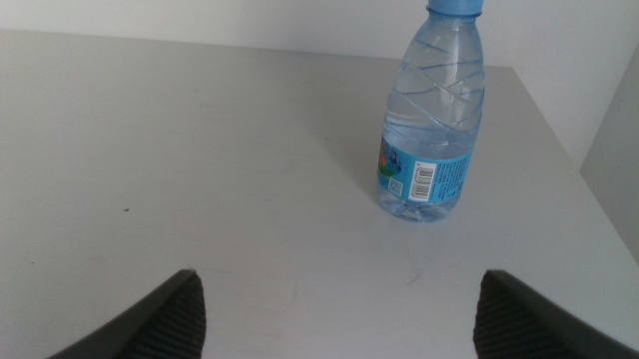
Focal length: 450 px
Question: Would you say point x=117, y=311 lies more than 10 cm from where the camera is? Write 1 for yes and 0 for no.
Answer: 1

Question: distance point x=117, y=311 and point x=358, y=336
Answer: around 14.2 cm

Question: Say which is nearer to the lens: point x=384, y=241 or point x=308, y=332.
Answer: point x=308, y=332

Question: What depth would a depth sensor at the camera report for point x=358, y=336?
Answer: around 25.9 cm

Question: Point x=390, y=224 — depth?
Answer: around 34.0 cm

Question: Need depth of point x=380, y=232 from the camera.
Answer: around 33.3 cm

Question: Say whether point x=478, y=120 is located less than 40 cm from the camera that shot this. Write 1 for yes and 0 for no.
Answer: 1

